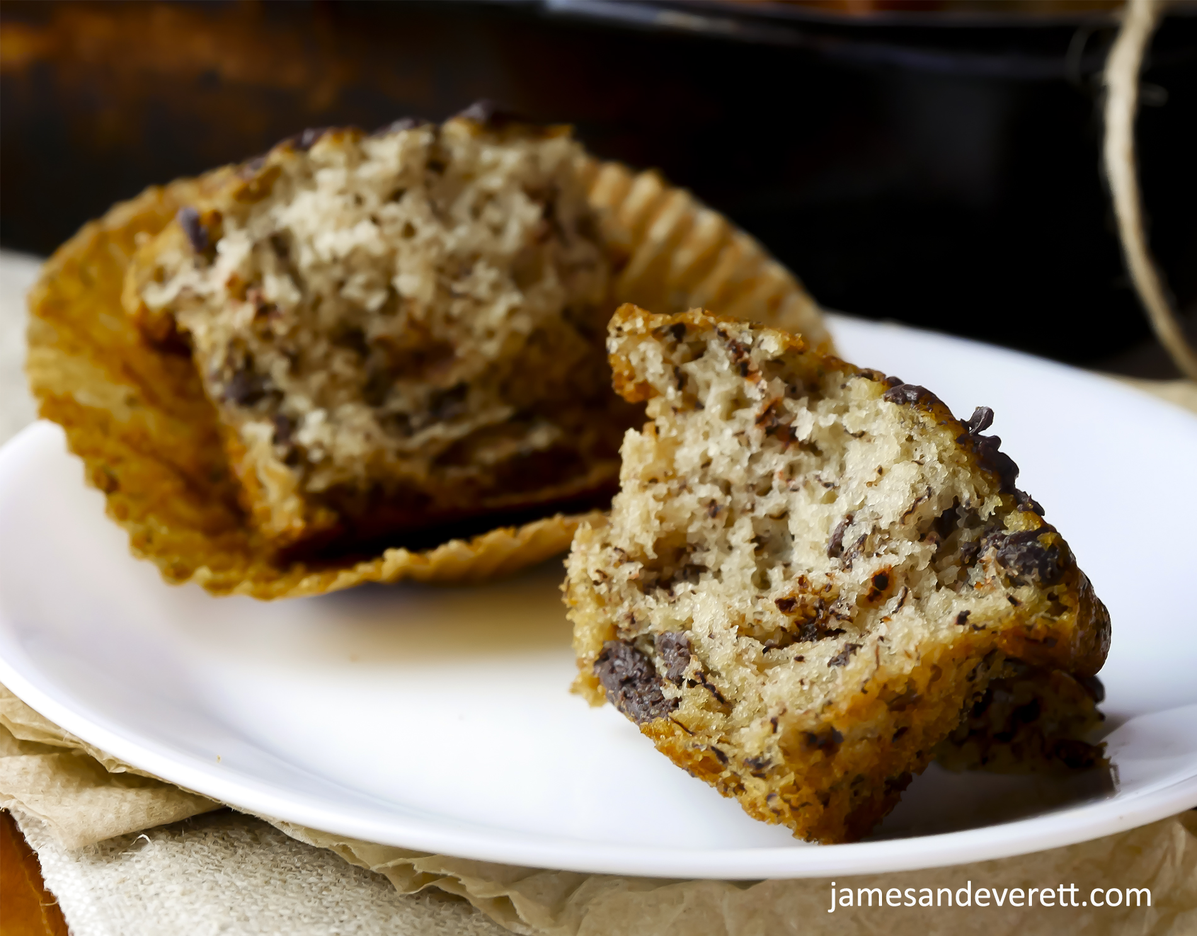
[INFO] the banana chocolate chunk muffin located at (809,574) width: 50 millimetres
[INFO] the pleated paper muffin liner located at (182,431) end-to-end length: 98 millimetres
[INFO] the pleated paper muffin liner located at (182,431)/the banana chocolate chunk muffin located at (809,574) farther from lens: The pleated paper muffin liner
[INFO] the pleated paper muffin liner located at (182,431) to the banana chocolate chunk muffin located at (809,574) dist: 95 millimetres
